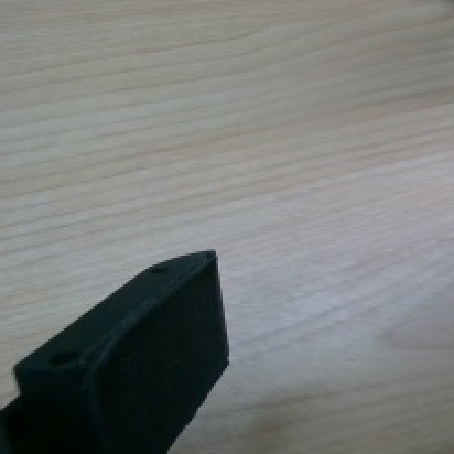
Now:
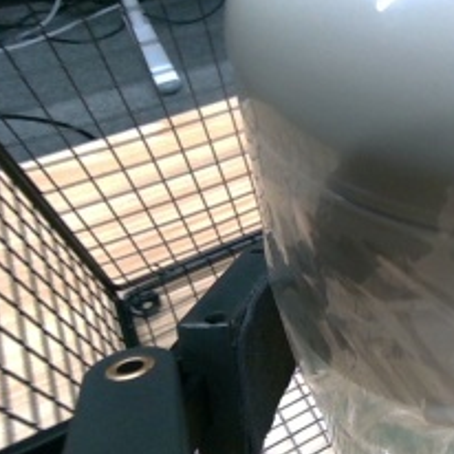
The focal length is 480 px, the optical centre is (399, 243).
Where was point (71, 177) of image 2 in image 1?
out of view
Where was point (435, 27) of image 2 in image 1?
out of view
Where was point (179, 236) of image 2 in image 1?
out of view
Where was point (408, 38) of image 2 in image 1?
out of view
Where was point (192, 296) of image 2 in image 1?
out of view
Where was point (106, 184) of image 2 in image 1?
out of view
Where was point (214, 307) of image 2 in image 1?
on the gripper
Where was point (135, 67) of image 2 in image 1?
out of view
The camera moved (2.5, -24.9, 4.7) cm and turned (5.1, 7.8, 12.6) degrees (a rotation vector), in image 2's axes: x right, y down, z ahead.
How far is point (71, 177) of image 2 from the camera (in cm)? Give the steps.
Same point in image 1: out of view, so can't triangulate
Depth by eye ≈ 30.5 cm
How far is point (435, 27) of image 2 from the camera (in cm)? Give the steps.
Same point in image 1: out of view, so can't triangulate
Depth by eye ≈ 3.4 cm
